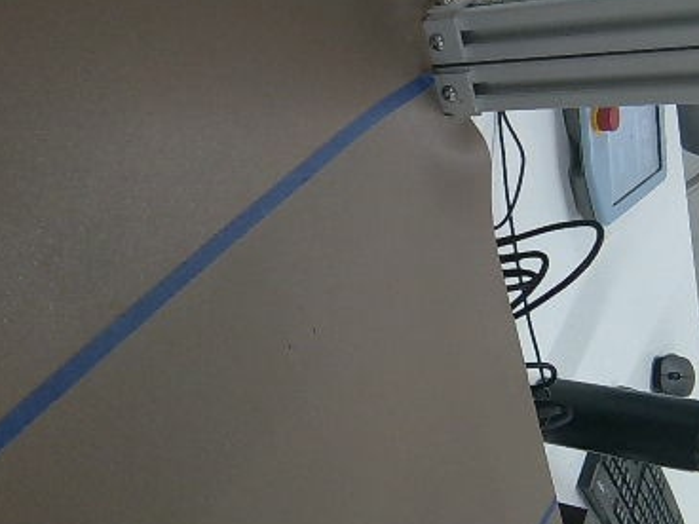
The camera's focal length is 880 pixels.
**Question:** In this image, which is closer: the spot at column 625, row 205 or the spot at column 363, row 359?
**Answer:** The spot at column 363, row 359.

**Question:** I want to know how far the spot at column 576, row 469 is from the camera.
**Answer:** 41.0 inches.

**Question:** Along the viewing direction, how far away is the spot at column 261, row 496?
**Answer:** 17.7 inches.

